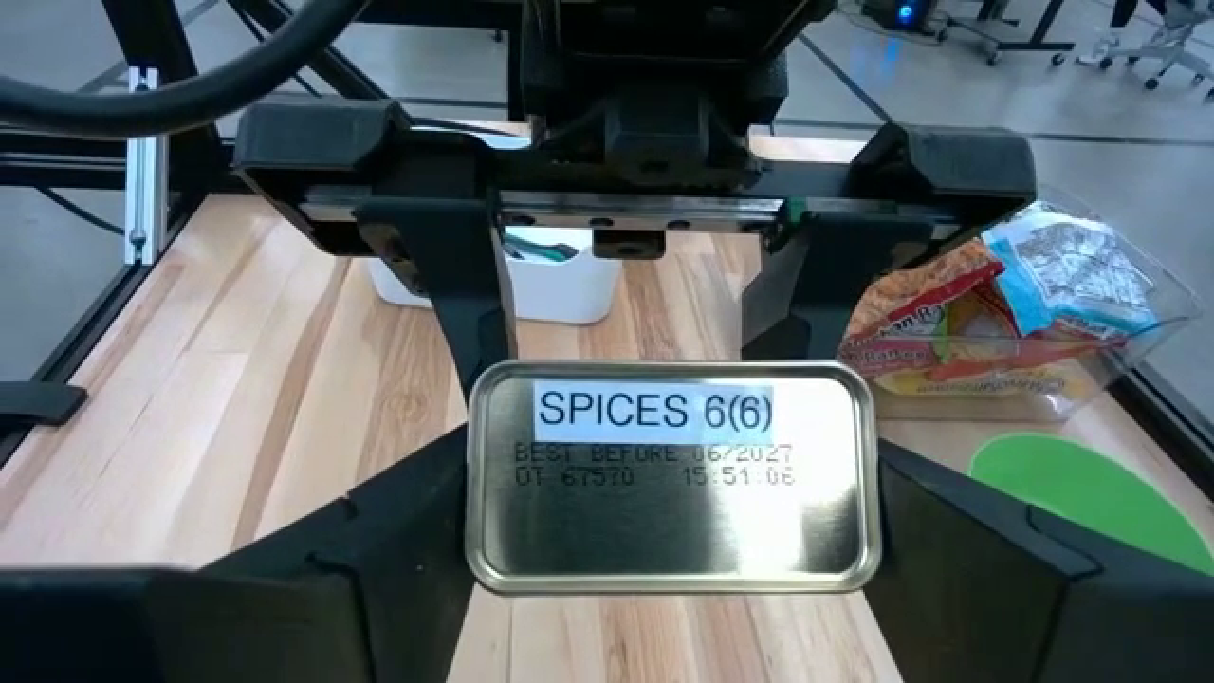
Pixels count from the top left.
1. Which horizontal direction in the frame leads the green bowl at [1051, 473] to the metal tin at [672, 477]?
Left.
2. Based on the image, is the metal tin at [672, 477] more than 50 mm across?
No.
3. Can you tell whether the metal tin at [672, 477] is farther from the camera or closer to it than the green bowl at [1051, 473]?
Closer.
